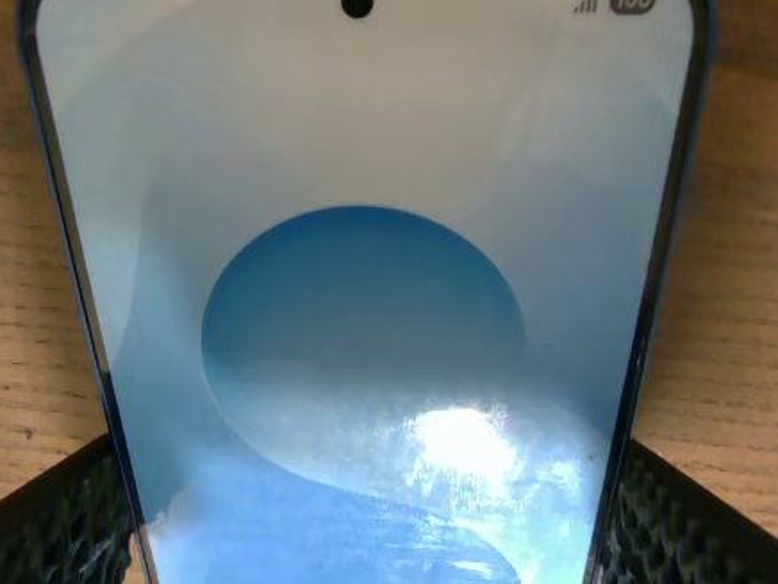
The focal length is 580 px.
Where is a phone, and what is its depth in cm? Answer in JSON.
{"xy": [366, 129], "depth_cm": 6.8}
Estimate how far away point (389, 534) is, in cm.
9.2
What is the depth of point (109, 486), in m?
0.084
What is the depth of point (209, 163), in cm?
7.0
